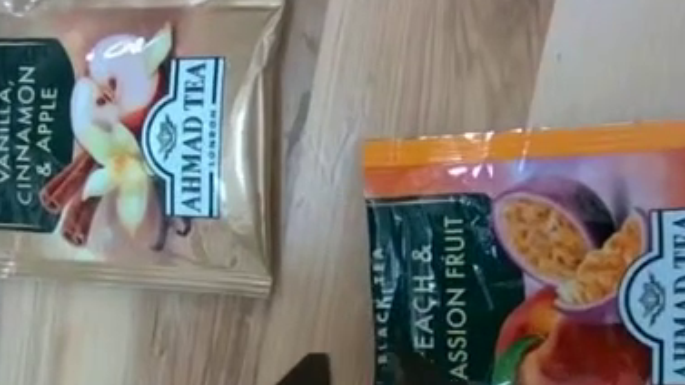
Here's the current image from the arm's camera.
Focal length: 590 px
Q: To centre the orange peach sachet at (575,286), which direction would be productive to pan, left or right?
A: Right.
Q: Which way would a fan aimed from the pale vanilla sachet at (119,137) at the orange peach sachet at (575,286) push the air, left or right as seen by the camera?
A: Right.
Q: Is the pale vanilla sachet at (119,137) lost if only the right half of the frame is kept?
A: Yes.
